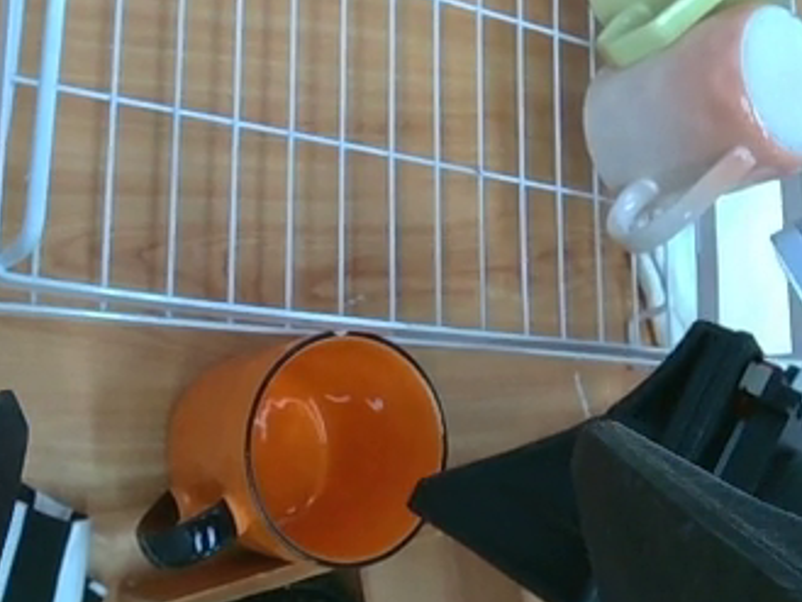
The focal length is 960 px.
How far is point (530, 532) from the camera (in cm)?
31.3
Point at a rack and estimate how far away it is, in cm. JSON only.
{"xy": [179, 162], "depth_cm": 42.8}
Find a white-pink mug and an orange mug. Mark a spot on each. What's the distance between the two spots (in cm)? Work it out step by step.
White-pink mug: at (720, 113), depth ~ 43.6 cm
Orange mug: at (303, 442), depth ~ 41.1 cm
Difference across the image ~ 24.2 cm
Depth difference = 43.6 - 41.1 = 2.5 cm
Distance = sqrt(difference across the image**2 + depth difference**2) = sqrt(24.2**2 + 2.5**2) = 24.3 cm
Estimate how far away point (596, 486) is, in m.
0.14
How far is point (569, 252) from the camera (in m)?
0.55
